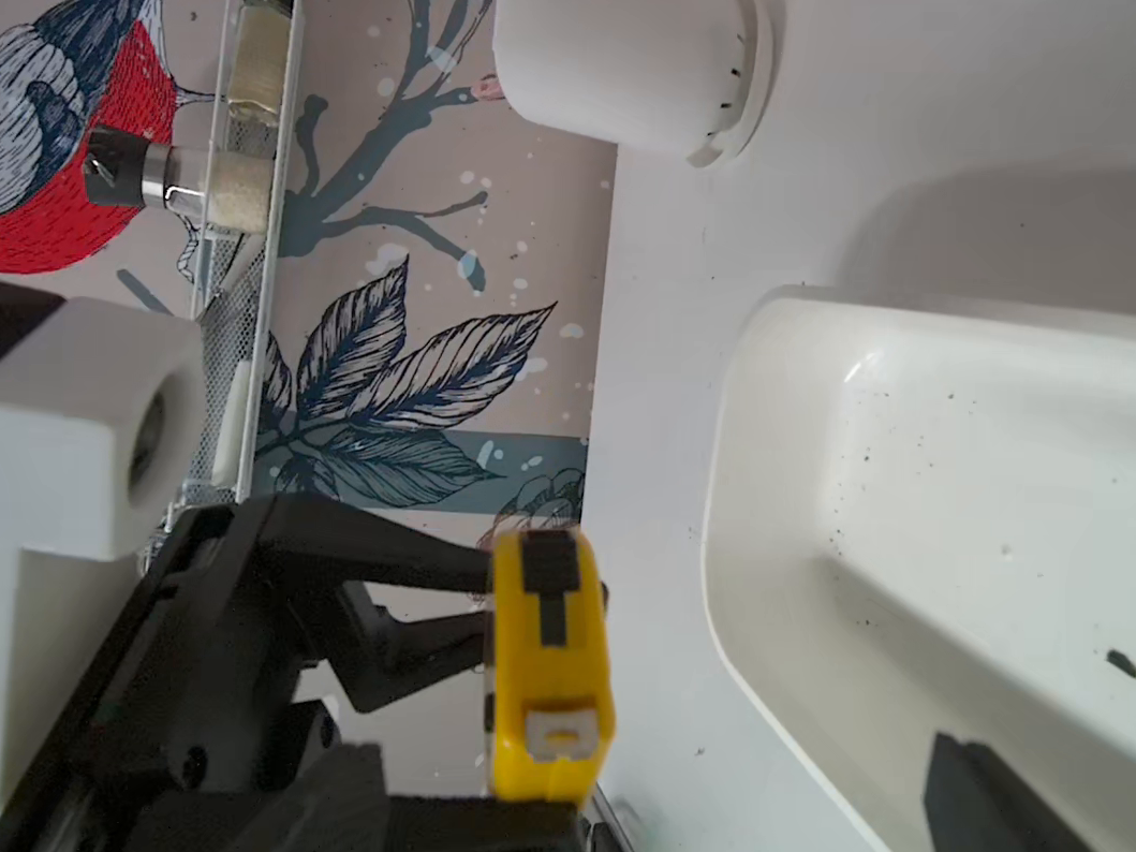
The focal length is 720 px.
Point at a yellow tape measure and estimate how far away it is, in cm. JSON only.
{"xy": [550, 661], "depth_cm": 13.7}
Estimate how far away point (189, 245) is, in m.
0.699
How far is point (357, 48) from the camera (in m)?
0.742
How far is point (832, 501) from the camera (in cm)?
37.0
